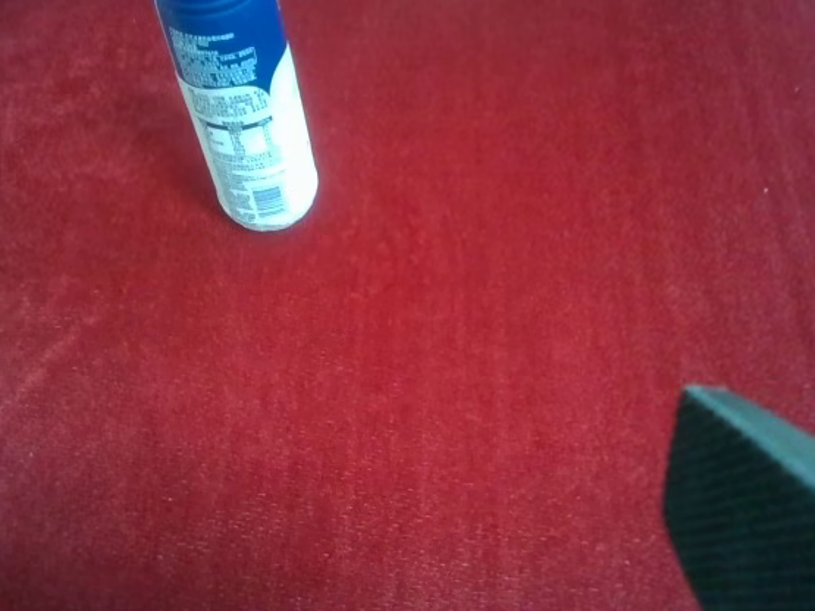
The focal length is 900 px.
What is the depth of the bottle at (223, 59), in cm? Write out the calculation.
Actual size ~ 4.8 cm
Edge pixels: (177, 76), (285, 37)
Size in pixels = sqrt((285 - 177)**2 + (76 - 37)**2) = 115 px
Distance from the camera = focal length * actual size / size in pixels = 900 * 4.8 / 115 = 37.6 cm
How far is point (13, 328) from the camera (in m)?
0.442
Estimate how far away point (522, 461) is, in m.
0.383
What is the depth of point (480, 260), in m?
0.438
